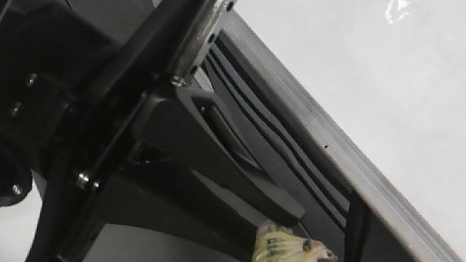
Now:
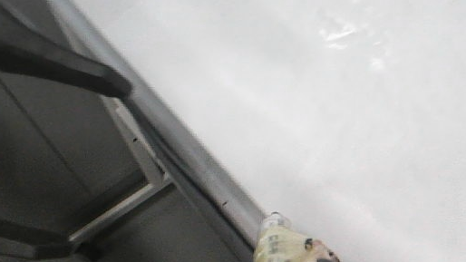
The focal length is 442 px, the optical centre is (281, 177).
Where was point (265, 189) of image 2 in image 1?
[370, 133]
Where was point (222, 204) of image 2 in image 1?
[322, 145]
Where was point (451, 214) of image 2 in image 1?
out of view
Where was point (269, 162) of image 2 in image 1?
[378, 106]
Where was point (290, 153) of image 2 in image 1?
[403, 97]
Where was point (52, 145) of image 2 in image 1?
hidden
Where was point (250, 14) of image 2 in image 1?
out of view
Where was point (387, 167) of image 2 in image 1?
out of view
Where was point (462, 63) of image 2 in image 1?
out of view
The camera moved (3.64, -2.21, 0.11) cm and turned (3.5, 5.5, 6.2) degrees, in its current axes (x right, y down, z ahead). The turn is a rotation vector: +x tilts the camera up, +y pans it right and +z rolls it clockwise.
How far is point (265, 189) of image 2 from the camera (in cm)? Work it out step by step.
In image 1: (370, 133)
Lens distortion: small
Without the rotation = (370, 133) rotated by (-3.5, -5.5, -6.2) degrees = (323, 154)
Parallax in x = 323 − 265 = 58 px
Pixels from centre = 323 − 281 = 42 px
Depth = (focal length × move right − pixels from centre × move ahead) ÷ parallax = (442 × 3.64 − 42 × 0.11) ÷ 58 = (1608.88 − 4.62) ÷ 58 = 1604.26 ÷ 58 = 27.7 cm
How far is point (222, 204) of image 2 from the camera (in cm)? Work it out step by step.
In image 1: (322, 145)
Lens distortion: small
Without the rotation = (322, 145) rotated by (-3.5, -5.5, -6.2) degrees = (277, 170)
Parallax in x = 277 − 222 = 55 px
Pixels from centre = 277 − 281 = -4 px
Depth = (focal length × move right − pixels from centre × move ahead) ÷ parallax = (442 × 3.64 − (-4) × 0.11) ÷ 55 = (1608.88 − (-0.44)) ÷ 55 = 1609.32 ÷ 55 = 29.3 cm
